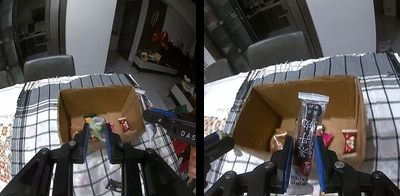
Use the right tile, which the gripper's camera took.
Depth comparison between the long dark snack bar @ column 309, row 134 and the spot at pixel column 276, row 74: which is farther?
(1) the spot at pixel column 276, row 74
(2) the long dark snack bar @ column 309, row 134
(1)
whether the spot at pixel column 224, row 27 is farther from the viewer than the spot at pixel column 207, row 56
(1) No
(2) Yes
(1)
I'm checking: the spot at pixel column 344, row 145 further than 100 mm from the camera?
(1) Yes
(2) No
(1)
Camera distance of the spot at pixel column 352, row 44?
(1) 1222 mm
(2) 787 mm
(1)
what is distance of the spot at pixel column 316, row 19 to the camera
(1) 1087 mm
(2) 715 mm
(1)
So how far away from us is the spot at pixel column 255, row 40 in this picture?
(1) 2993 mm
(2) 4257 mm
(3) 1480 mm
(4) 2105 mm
(3)
